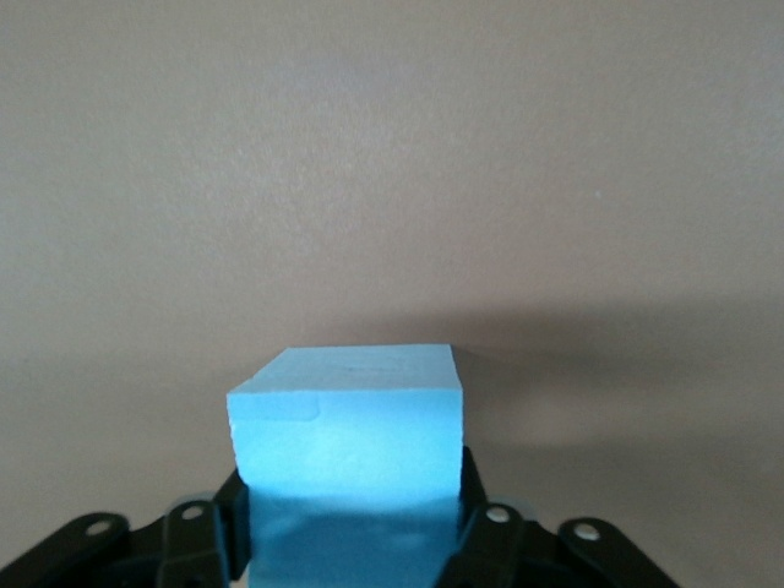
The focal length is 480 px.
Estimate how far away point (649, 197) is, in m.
0.167
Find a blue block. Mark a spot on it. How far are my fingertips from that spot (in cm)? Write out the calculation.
Where the fingertips would meet: pixel (363, 468), depth ≈ 16.4 cm
Blue block: pixel (347, 434), depth ≈ 12.3 cm
Forward = object depth - fingertip depth = 12.3 - 16.4 = -4.1 cm
Right of the fingertips ≈ -0.2 cm
Down from the fingertips ≈ -2.4 cm
Distance = √(forward² + right² + down²) = √((-4.1)² + (-0.2)² + (-2.4)²) = 4.8 cm
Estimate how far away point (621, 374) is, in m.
0.173
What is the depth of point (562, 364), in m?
0.175
